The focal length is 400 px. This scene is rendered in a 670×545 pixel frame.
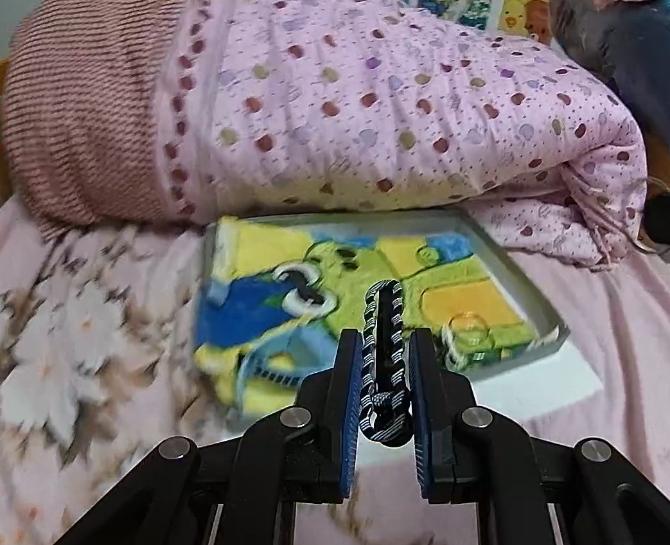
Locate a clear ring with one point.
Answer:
(469, 325)

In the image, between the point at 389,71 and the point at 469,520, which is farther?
the point at 389,71

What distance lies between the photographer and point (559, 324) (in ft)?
1.24

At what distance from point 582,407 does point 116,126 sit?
0.56 meters

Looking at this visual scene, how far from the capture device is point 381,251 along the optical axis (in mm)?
492

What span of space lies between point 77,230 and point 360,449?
0.43 m

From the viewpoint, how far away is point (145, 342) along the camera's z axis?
0.35m

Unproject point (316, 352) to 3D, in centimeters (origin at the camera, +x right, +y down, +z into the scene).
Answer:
(-1.6, 6.5, 31.5)

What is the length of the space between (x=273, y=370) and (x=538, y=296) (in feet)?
1.01

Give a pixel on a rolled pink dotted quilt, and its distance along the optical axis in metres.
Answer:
(379, 103), 0.398 metres

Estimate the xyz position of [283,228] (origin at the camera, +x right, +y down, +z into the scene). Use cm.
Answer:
(-6.2, -5.2, 47.3)

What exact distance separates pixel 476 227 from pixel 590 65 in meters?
0.47

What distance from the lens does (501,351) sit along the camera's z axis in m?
0.37

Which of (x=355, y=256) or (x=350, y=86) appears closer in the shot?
(x=350, y=86)

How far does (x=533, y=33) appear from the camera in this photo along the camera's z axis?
41.80 inches

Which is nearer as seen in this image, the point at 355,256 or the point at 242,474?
the point at 242,474

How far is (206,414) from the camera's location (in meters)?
0.29

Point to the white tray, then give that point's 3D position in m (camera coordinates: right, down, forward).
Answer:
(533, 295), at (0.231, 0.030, 0.420)

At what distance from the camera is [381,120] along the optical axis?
0.40 metres

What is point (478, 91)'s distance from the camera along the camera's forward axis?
1.349 ft
